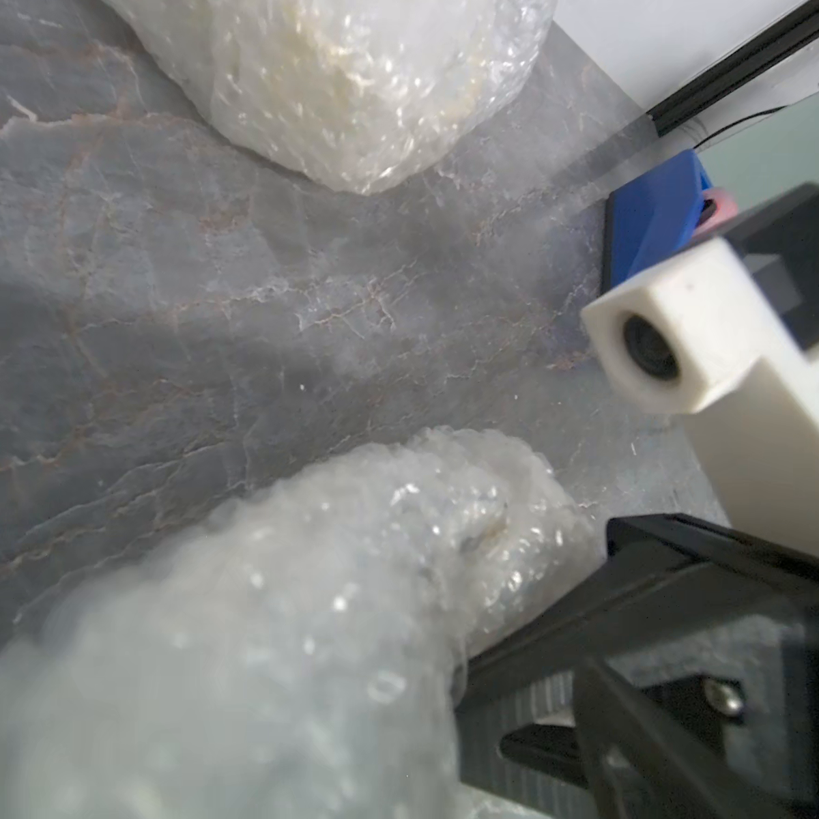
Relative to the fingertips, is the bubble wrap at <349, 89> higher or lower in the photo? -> higher
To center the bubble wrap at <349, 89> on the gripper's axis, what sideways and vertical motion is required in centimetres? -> 0.1 centimeters to the left; 10.3 centimeters up
